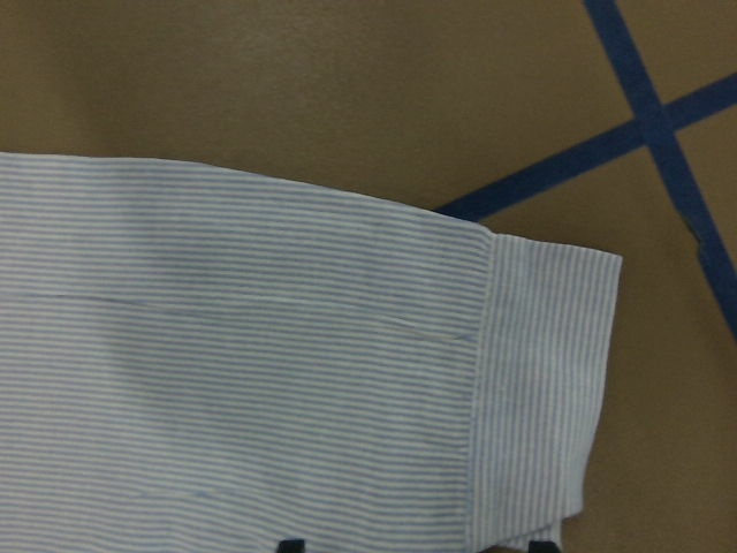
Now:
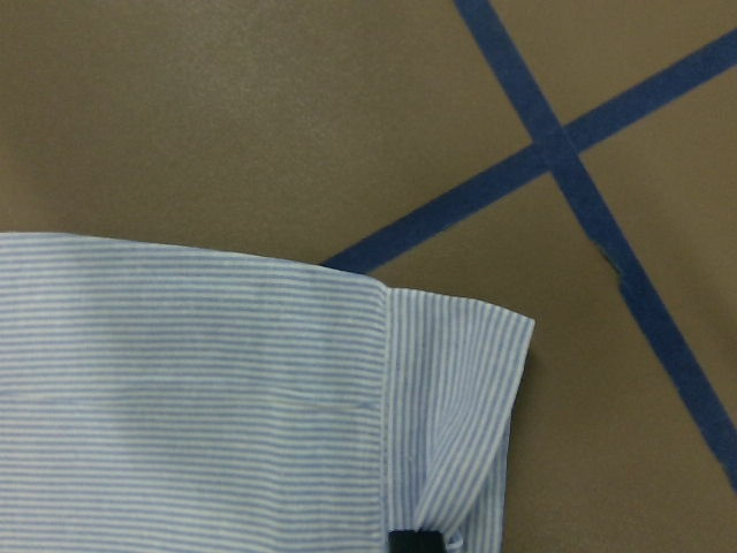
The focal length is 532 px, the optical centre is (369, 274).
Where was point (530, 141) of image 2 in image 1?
[631, 116]
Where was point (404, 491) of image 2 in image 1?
[488, 415]
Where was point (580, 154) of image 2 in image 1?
[676, 132]
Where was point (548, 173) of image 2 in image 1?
[645, 147]
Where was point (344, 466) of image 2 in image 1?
[437, 389]
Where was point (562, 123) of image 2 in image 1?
[663, 102]
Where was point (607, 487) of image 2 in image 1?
[667, 431]
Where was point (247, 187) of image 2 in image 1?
[369, 136]
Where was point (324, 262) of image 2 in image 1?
[433, 209]
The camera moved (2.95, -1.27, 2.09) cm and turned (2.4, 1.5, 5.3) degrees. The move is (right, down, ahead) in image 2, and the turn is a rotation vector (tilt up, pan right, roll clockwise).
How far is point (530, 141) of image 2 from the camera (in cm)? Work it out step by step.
Match in image 1: (631, 116)
Lens distortion: small
Without the rotation = (631, 116) rotated by (-2.4, -1.5, -5.3) degrees = (597, 119)
Shift in x = 597 - 530 = 67 px
Pixels from centre = 597 - 369 = 228 px
Depth = (focal length * move right - pixels from centre * move ahead) / shift = (532 * 2.95 - 228 * 2.09) / 67 = (1569.4 - 476.52) / 67 = 1092.88 / 67 = 16.3 cm
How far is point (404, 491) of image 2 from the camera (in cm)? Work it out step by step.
Match in image 1: (488, 415)
Lens distortion: small
Without the rotation = (488, 415) rotated by (-2.4, -1.5, -5.3) degrees = (488, 427)
Shift in x = 488 - 404 = 84 px
Pixels from centre = 488 - 369 = 119 px
Depth = (focal length * move right - pixels from centre * move ahead) / shift = (532 * 2.95 - 119 * 2.09) / 84 = (1569.4 - 248.71) / 84 = 1320.69 / 84 = 15.7 cm
